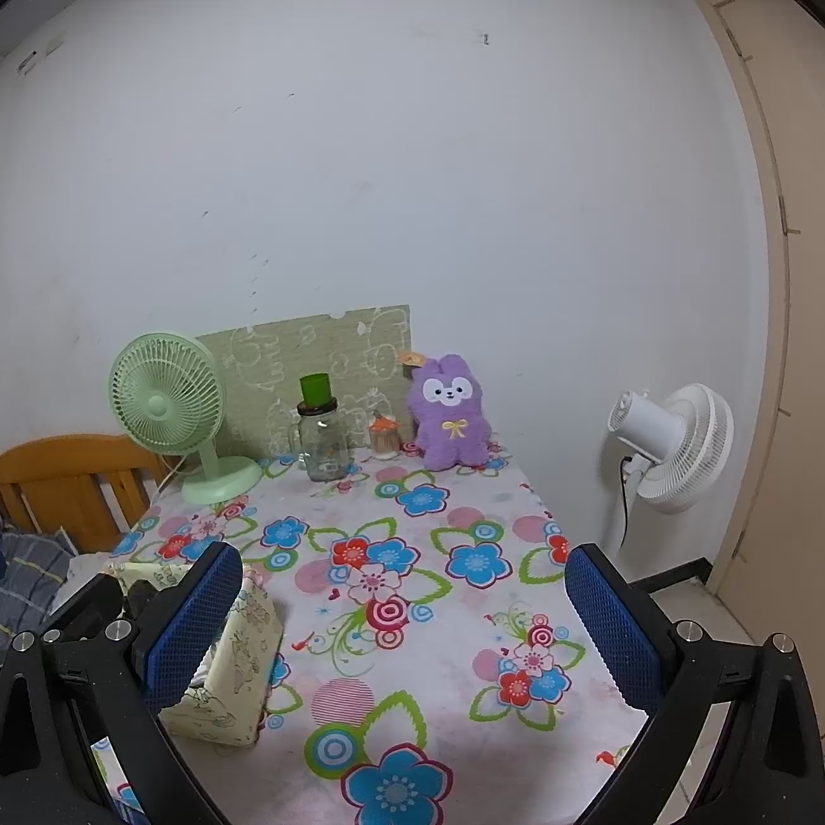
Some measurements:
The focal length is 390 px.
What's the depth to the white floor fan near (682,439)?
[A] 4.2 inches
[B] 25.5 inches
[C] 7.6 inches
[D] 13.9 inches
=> [B]
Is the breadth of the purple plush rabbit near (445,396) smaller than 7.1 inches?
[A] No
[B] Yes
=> [B]
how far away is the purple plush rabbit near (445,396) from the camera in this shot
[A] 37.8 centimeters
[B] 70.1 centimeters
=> [B]
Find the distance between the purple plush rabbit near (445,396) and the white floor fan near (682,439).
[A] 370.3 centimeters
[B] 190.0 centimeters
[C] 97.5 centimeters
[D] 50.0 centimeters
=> [D]
